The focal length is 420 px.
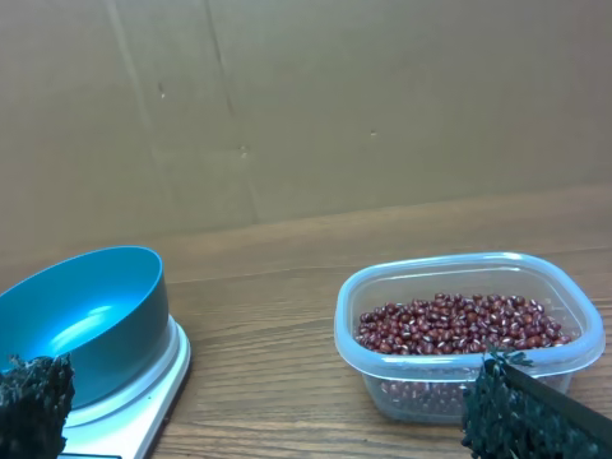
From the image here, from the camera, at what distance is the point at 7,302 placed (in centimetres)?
35.6

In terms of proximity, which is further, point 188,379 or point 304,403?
point 188,379

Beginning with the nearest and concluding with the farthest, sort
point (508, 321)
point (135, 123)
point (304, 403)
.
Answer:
point (508, 321) < point (304, 403) < point (135, 123)

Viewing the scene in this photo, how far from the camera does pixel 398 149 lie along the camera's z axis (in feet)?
1.930

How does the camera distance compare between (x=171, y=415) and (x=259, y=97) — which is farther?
(x=259, y=97)

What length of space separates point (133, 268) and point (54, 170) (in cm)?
38.9

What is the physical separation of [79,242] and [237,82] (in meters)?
0.416

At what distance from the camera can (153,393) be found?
327mm

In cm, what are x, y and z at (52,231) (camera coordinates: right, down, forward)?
(-45.8, 0.3, 71.3)

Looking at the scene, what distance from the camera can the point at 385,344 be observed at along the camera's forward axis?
302mm

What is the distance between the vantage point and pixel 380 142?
586mm

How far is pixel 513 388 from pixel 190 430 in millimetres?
295

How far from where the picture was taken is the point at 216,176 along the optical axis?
63.4cm

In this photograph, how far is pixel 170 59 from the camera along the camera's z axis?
22.26 inches

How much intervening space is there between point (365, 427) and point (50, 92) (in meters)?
0.638

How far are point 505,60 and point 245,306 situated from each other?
0.436m

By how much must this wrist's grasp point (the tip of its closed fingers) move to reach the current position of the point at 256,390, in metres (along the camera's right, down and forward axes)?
(-0.034, 0.100, 0.248)

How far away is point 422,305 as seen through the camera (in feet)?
1.101

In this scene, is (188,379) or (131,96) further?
(131,96)

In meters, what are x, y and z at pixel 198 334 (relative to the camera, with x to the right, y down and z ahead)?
(-0.113, 0.110, 0.424)

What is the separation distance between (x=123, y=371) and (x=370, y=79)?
452 mm

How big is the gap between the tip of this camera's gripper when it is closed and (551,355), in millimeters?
203

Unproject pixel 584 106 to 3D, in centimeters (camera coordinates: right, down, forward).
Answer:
(34.8, -15.4, 54.0)

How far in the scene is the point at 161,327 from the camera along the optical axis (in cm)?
33.7

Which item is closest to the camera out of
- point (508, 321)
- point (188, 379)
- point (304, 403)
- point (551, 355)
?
point (551, 355)

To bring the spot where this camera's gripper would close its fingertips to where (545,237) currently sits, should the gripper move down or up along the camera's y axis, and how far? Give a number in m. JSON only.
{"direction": "up", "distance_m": 0.025}

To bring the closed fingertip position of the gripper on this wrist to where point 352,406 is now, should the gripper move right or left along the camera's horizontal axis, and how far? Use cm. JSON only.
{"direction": "right", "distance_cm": 4.2}
